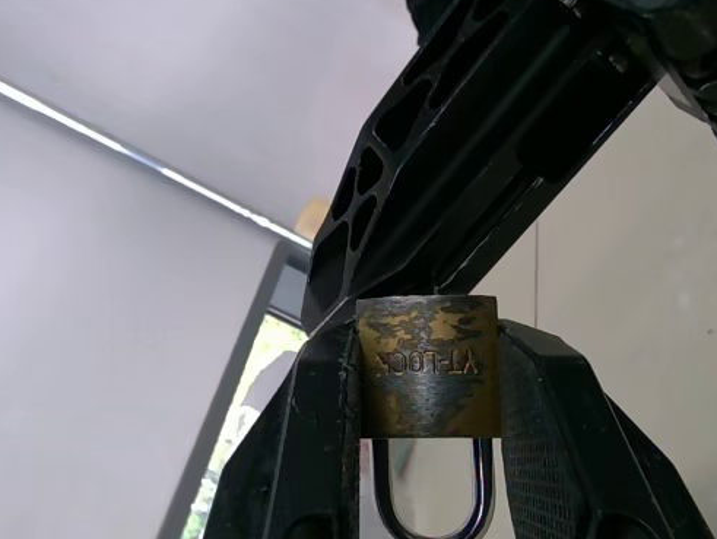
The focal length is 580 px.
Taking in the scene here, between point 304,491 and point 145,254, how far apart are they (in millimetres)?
920

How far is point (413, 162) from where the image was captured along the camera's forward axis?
0.10 meters

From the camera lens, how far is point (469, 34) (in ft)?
0.31

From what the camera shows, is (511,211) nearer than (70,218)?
Yes

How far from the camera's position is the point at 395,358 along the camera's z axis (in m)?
0.09

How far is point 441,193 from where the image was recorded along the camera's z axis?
98 millimetres

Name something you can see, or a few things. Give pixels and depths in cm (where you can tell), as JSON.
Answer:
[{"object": "padlock", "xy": [430, 370], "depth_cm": 9.2}, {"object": "silvery shackle", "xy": [435, 500]}]

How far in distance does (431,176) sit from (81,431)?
32.29 inches

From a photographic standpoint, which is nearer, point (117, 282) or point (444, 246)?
point (444, 246)

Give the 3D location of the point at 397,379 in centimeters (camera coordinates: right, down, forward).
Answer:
(0.6, 1.8, 9.3)

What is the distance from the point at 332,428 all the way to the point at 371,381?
27 mm

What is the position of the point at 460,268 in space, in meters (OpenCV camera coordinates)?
(0.019, 0.000, 0.105)

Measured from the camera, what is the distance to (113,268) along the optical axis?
0.90 meters

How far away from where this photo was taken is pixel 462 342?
0.304 feet

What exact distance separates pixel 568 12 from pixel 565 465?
6.6 centimetres

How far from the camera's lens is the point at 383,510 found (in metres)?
0.10

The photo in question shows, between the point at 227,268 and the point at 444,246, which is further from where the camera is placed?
the point at 227,268

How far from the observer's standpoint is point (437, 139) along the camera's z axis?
0.10 m
